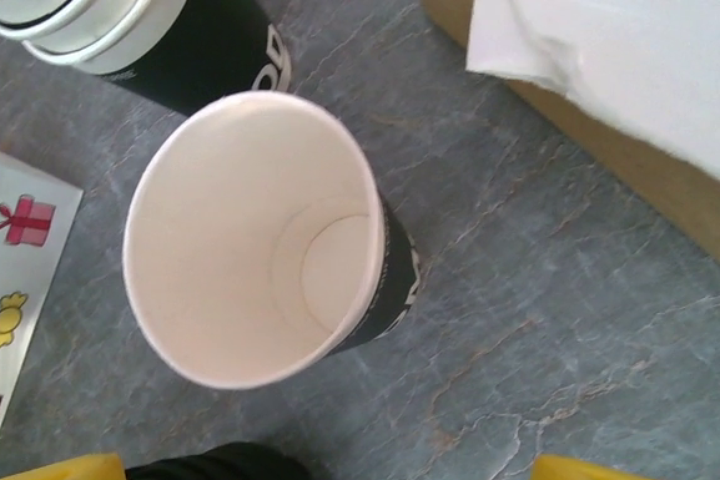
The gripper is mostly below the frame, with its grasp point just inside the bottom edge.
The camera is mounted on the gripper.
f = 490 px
Laterally, the small paper cup located at <80, 24> lies away from the gripper tips by 84 mm left.
In the tool frame, the small paper cup located at <80, 24>'s up/down displacement from the approach line is 84 mm up.
The along-axis distance from the fingertips to the small paper cup located at <80, 24> works out to 121 mm.
